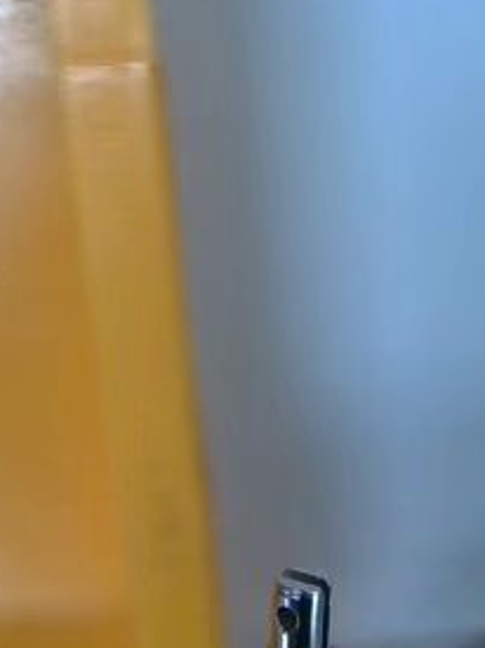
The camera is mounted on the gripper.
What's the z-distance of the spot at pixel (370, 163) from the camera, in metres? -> 0.226 metres, roughly.
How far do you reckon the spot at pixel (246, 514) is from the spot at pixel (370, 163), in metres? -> Best guess: 0.098 metres.
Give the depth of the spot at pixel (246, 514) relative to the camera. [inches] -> The camera is 9.8 inches from the spot at pixel (246, 514).
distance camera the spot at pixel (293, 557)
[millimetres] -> 252 millimetres.
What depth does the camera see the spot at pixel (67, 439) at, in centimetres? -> 24.3 centimetres or so.
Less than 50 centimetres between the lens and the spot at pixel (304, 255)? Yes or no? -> yes
